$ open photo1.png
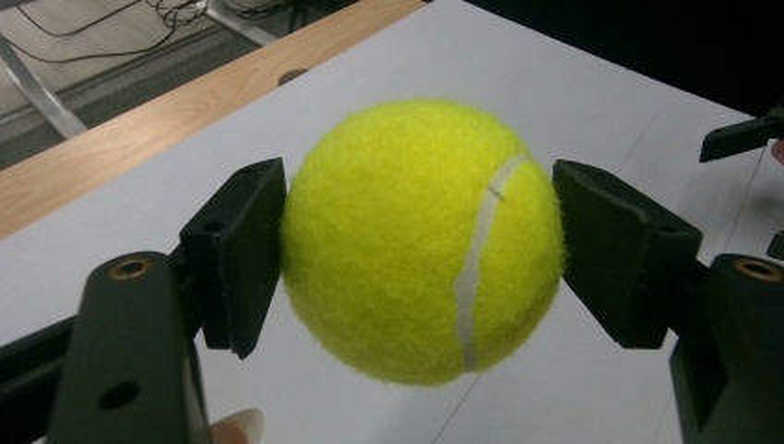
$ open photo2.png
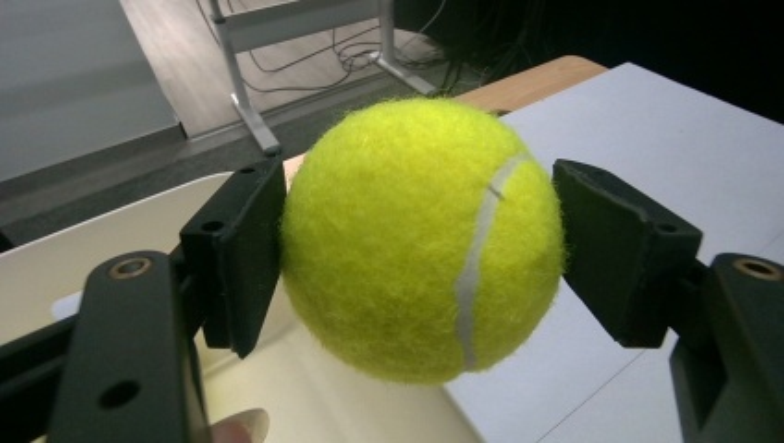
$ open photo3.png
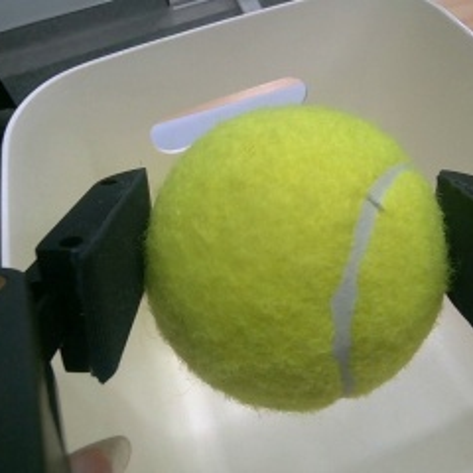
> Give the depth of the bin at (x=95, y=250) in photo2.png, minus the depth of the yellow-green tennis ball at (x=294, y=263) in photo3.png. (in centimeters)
12.7 centimetres
